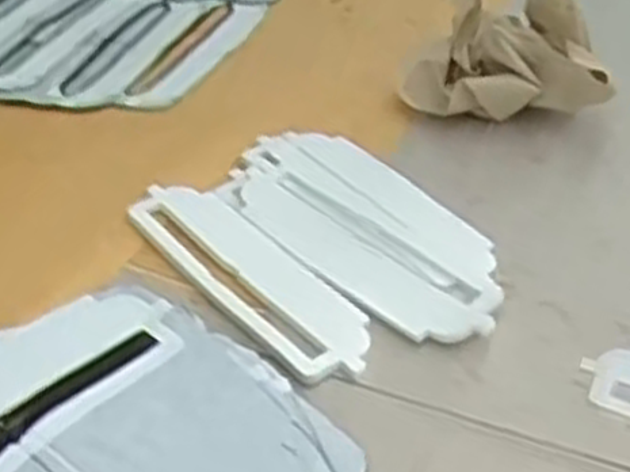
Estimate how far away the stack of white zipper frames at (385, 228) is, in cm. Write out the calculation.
Opposite edges: (249, 150), (494, 328)
Physical size: about 17.5 cm
Size in pixels = sqrt((494 - 249)^2 + (328 - 150)^2) = 303 px
Focal length: about 1070 px
Distance from the camera = focal length * physical size / size in pixels = 1070 * 17.5 / 303 = 61.8 cm
